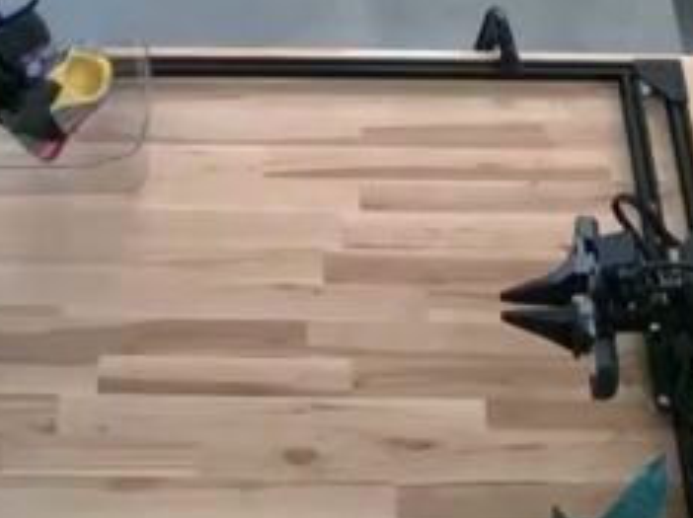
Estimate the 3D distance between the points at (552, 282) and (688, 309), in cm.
12.1
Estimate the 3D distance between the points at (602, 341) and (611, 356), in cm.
1.6
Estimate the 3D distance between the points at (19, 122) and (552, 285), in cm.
53.6
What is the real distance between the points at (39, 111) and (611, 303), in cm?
56.6
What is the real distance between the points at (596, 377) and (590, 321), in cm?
6.7
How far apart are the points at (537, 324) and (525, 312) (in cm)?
1.6
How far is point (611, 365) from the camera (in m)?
0.817
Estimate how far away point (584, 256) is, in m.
0.908
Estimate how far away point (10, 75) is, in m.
0.960
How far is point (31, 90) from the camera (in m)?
0.913
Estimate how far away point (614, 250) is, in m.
0.834
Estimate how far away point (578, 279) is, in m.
0.906
